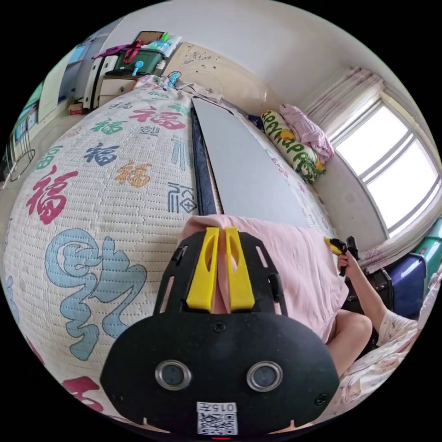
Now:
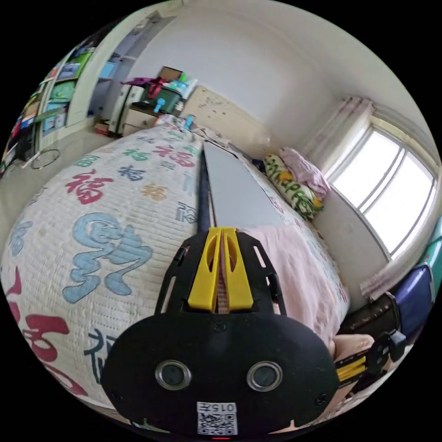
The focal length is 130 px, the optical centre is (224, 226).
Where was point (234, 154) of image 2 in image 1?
[228, 110]
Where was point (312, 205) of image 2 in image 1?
[315, 167]
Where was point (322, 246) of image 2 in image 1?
[323, 212]
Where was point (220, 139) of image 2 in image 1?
[211, 95]
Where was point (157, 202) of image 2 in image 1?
[139, 190]
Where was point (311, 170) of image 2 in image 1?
[316, 131]
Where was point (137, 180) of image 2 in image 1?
[108, 162]
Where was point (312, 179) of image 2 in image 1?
[316, 141]
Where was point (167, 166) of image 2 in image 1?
[149, 132]
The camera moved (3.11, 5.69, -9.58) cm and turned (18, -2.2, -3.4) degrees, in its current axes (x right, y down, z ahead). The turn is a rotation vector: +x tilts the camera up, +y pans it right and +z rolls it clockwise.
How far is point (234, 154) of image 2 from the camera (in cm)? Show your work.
Match in image 1: (228, 110)
Lens distortion: too large to triangulate
Estimated depth: about 149.7 cm
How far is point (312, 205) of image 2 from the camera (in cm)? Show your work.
Match in image 1: (315, 167)
Lens distortion: too large to triangulate
Estimated depth: about 142.7 cm
